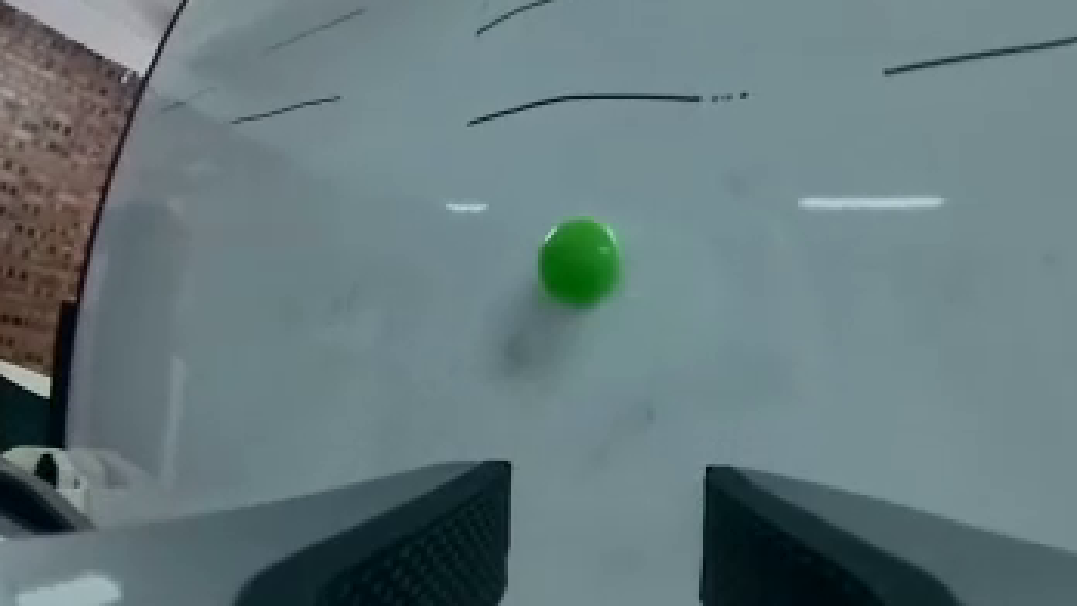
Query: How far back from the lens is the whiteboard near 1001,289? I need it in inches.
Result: Roughly 4.2 in from the viewpoint.
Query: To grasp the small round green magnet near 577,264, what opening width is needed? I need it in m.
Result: I'd put it at 0.025 m.
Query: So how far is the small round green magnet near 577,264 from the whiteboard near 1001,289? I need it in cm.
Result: It comes to 12.3 cm.
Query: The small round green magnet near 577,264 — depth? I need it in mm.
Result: Somewhere near 140 mm.
